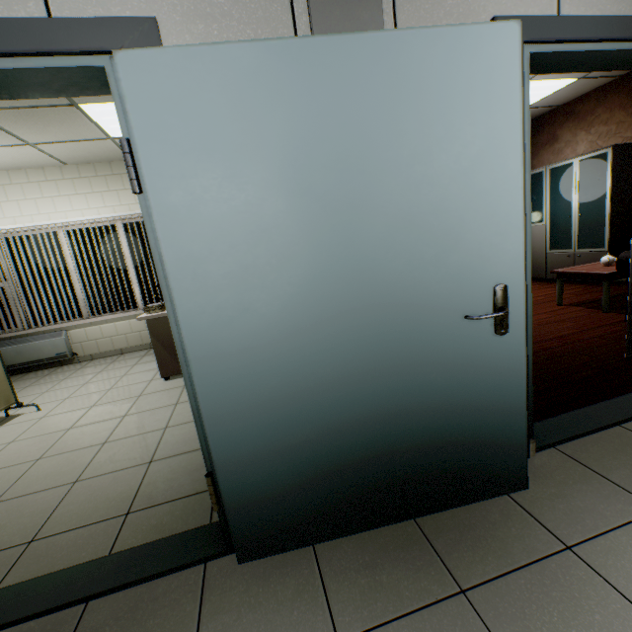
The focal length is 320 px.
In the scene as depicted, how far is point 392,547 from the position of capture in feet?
4.65

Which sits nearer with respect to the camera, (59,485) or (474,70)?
(474,70)

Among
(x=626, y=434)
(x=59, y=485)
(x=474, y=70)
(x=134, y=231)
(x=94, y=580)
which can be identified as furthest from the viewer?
(x=134, y=231)

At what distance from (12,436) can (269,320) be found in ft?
11.8

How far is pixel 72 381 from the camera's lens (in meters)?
4.64

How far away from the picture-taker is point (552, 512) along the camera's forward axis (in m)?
1.47

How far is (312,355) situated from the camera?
4.22 ft

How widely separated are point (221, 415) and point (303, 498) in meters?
0.54

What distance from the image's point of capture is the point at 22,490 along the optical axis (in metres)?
2.25

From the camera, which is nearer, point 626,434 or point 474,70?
point 474,70

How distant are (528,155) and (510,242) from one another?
546 mm

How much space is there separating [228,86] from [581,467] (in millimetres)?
2424

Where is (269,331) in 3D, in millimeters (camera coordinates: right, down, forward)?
(-185, 60, 1243)

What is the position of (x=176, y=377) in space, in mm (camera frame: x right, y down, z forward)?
(-1821, 804, 4117)

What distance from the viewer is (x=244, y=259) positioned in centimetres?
118

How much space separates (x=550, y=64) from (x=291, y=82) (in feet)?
4.66

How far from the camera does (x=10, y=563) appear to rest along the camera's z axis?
1.65m

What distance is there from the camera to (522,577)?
1.22 m

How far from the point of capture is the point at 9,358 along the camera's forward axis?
17.6ft

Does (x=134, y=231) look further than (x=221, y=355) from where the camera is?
Yes

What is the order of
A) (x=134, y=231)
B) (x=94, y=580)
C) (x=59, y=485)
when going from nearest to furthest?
(x=94, y=580) < (x=59, y=485) < (x=134, y=231)

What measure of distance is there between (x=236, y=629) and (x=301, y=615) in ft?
0.82

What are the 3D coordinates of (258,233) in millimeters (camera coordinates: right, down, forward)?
(-214, -306, 1171)
